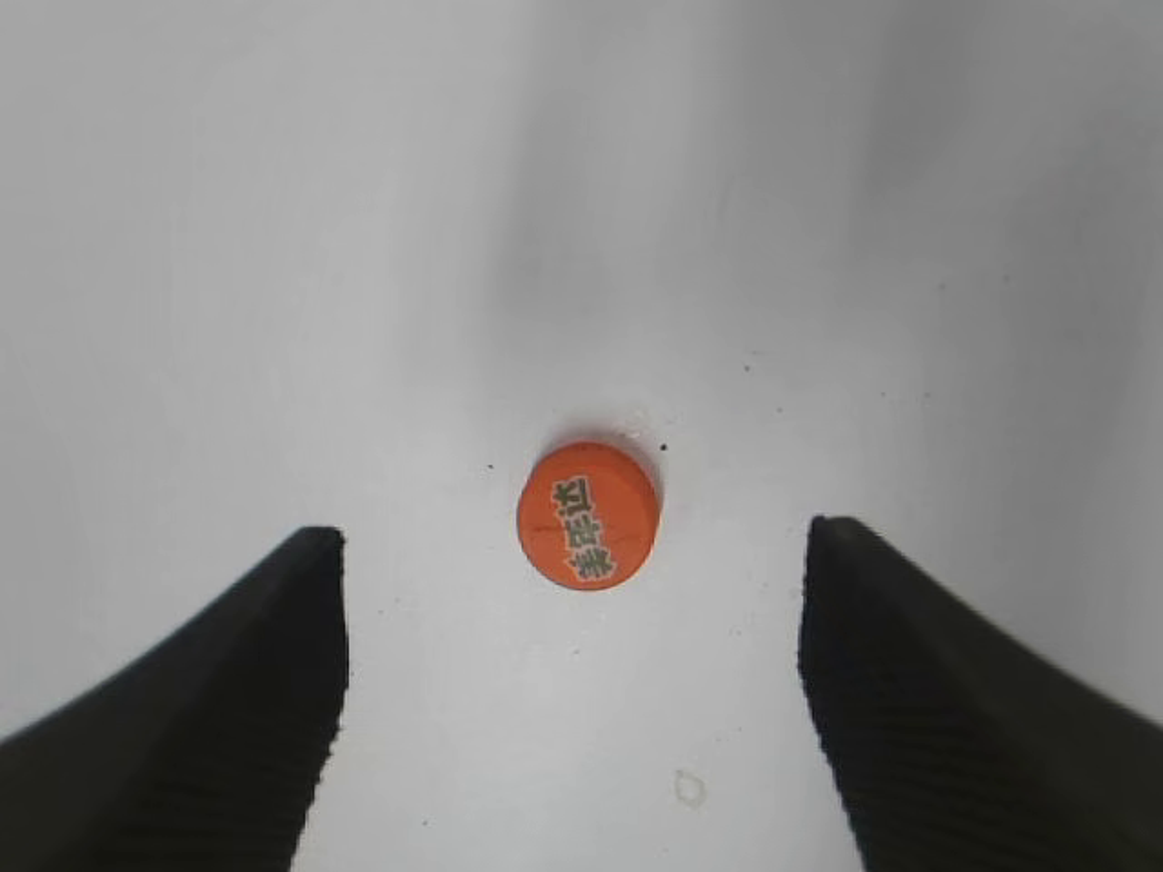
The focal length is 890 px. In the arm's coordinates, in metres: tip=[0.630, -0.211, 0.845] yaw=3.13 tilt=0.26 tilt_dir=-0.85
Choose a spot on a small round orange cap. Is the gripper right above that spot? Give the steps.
Small round orange cap: pixel (587, 513)
Where the gripper would land: (623, 458)
Error right in the image ≈ -0.007 m
Error up in the image ≈ -0.011 m
Image right, in the arm's axes = (cos(yaw), sin(yaw)) = (cos(3.13), sin(3.13)) = (-1.000, 0.012)
Image up, in the arm's axes = (-sin(yaw), cos(yaw)) = (-0.012, -1.000)
Move = error right × image right + error up × image up = -0.007 × (-1.000, 0.012) + (-0.011) × (-0.012, -1.000) = (0.007, 0.011) m
New position = tip + move = (0.630, -0.211) + (0.007, 0.011) = (0.637, -0.200) m
Distance to move = √(0.007² + 0.011²) = 0.013 m
Lined up (within 0.02 m)? 0.013 < 0.02, so yes
